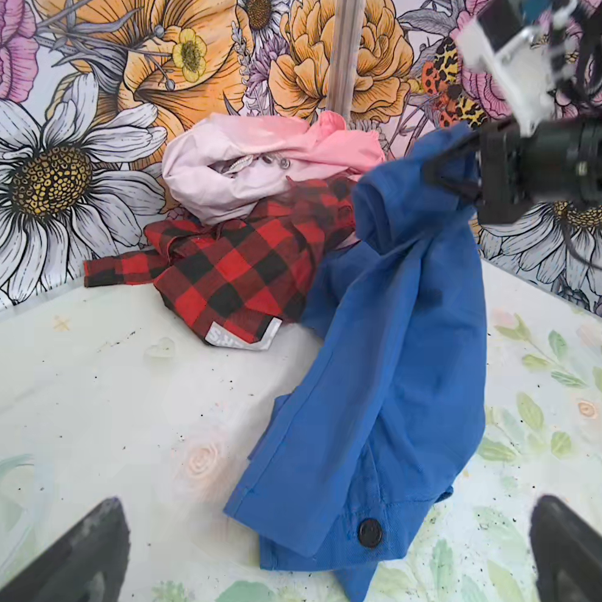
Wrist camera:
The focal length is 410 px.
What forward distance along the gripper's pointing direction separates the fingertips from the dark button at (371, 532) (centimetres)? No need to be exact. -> 16 cm
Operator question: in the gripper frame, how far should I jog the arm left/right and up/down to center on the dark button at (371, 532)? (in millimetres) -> right by 35 mm / down by 232 mm
